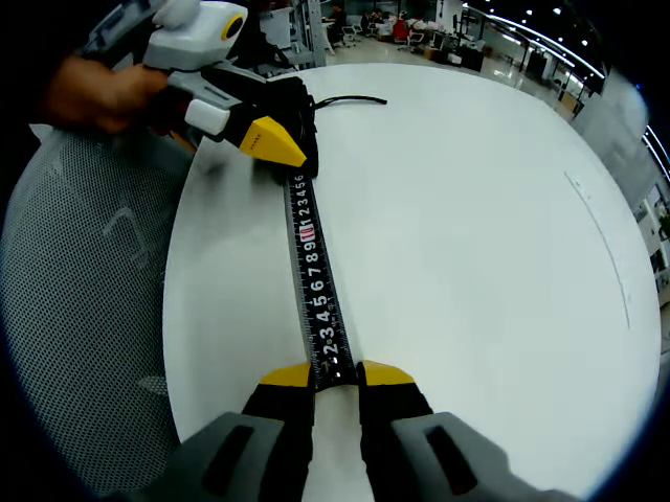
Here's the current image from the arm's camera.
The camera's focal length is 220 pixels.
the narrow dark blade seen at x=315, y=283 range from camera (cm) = 14
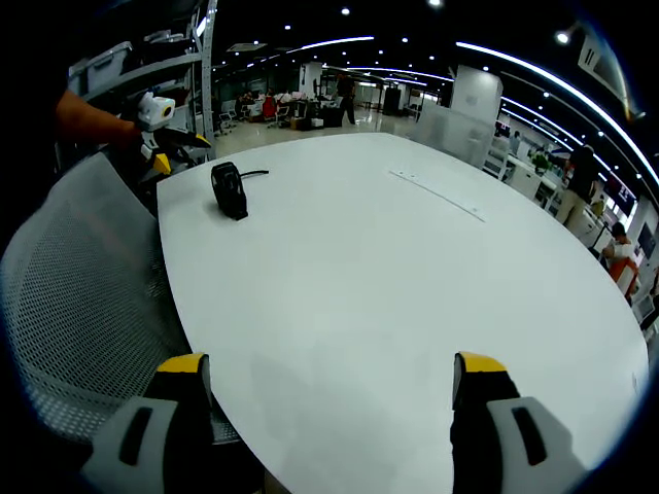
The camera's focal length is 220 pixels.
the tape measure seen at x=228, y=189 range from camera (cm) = 33
